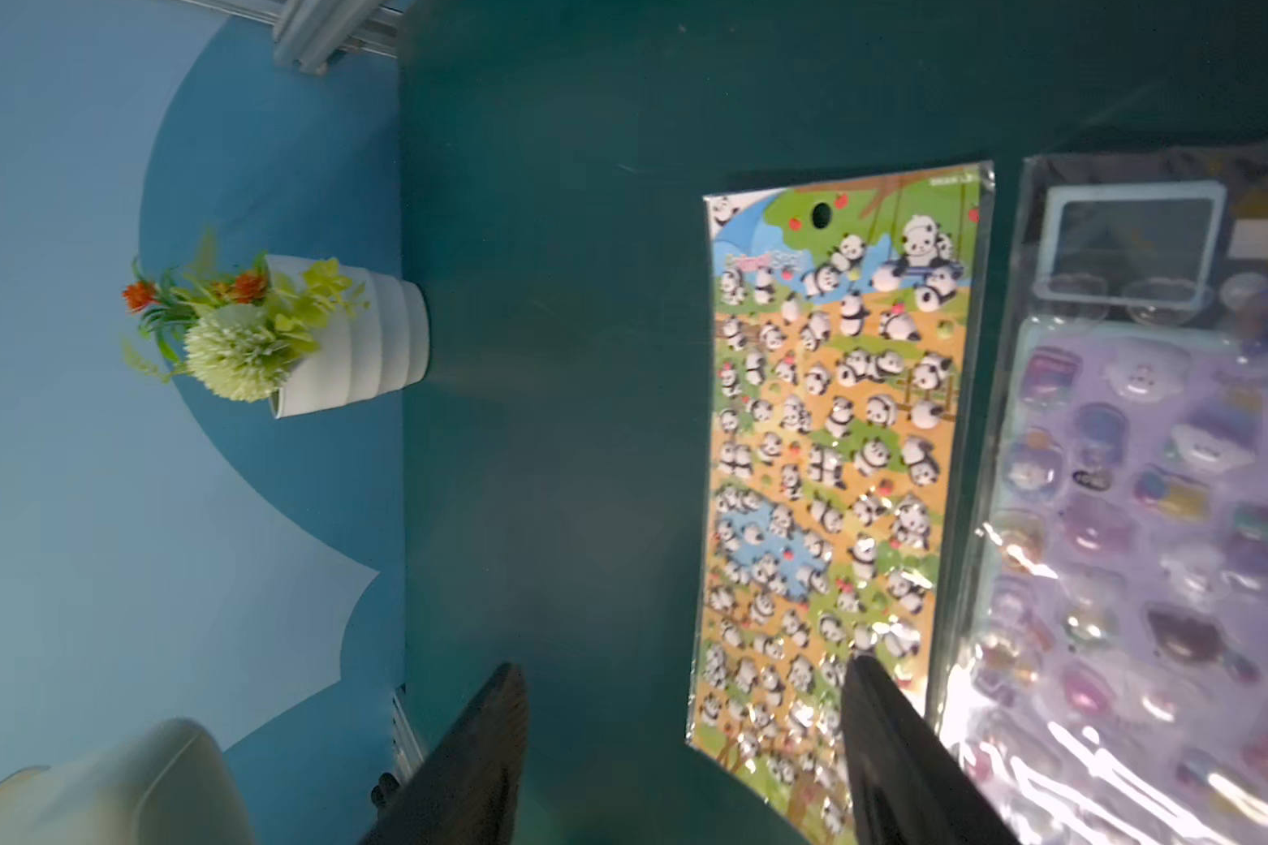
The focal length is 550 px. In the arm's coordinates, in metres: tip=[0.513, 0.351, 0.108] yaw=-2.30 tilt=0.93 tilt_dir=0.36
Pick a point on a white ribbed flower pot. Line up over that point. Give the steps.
White ribbed flower pot: at (368, 360)
Spot straight below the gripper: (940, 572)
Gap right in the image ≈ -0.444 m
Gap up in the image ≈ 0.048 m
Image right, in the arm's axes = (cos(yaw), sin(yaw)) = (cos(-2.30), sin(-2.30)) = (-0.666, -0.746)
Image up, in the arm's axes = (-sin(yaw), cos(yaw)) = (0.746, -0.666)
Move = gap right × image right + gap up × image up = -0.444 × (-0.666, -0.746) + 0.048 × (0.746, -0.666) = (0.332, 0.299) m
New position = tip + move = (0.513, 0.351) + (0.332, 0.299) = (0.845, 0.650) m
Length of the move = √(0.332² + 0.299²) = 0.447 m
Already lined up (within 0.02 m)? 0.447 ≥ 0.02, so no
